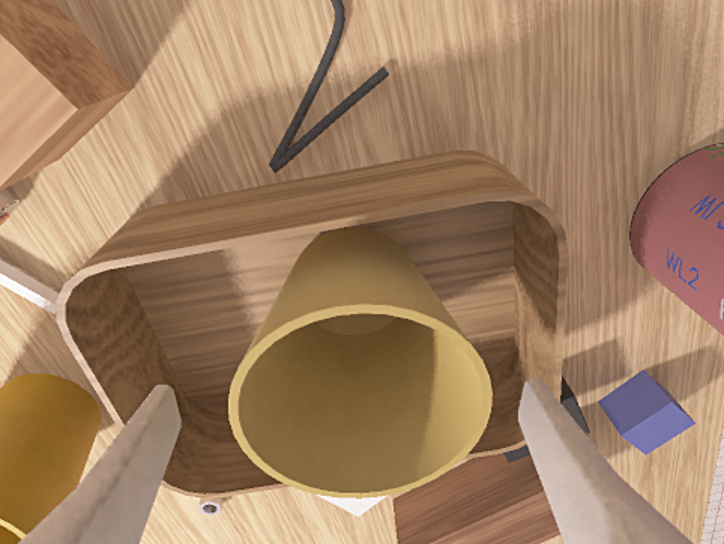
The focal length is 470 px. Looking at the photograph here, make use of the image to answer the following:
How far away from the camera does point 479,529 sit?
0.261m

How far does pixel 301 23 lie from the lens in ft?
0.562

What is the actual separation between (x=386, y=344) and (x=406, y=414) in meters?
0.040

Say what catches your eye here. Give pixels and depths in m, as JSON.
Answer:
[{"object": "cup", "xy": [358, 376], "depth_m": 0.211}, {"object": "bin", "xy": [235, 289], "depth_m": 0.220}, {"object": "nut", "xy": [211, 505], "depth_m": 0.296}, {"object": "block", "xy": [35, 86], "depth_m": 0.137}, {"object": "pencil", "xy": [17, 280], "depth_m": 0.206}]

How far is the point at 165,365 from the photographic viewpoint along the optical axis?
23.4 cm

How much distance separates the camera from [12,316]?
225mm

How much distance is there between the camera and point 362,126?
0.190 meters

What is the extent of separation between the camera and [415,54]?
0.584 feet

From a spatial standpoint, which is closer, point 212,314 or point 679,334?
point 212,314

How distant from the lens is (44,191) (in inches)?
7.74

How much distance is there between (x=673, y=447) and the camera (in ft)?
0.961

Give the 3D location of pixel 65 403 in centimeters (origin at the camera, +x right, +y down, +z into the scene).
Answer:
(-14.7, 6.5, 23.2)

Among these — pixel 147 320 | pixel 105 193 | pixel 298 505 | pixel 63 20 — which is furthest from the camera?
pixel 298 505

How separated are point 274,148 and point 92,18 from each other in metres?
0.075

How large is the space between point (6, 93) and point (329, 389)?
150mm

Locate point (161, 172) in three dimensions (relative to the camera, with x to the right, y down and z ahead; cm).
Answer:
(-8.3, -4.1, 19.5)

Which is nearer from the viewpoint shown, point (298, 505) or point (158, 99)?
point (158, 99)

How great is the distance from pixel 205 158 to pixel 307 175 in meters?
0.042
